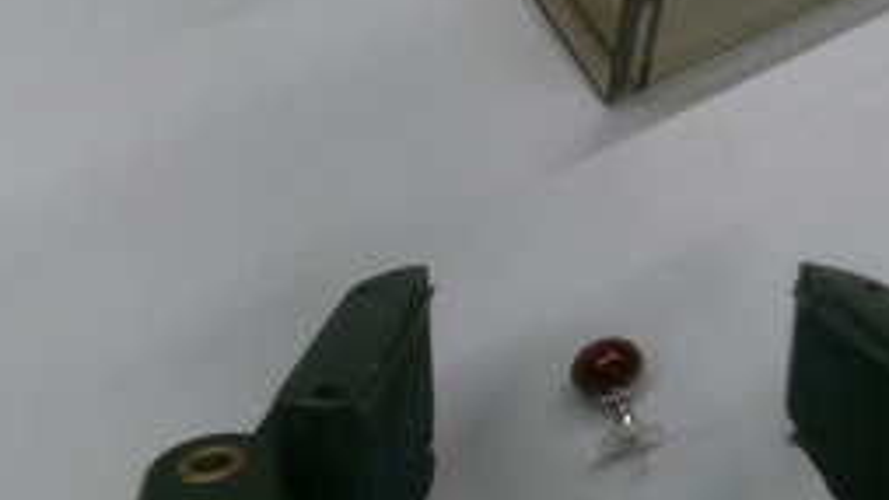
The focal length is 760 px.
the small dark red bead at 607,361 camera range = 117 millimetres
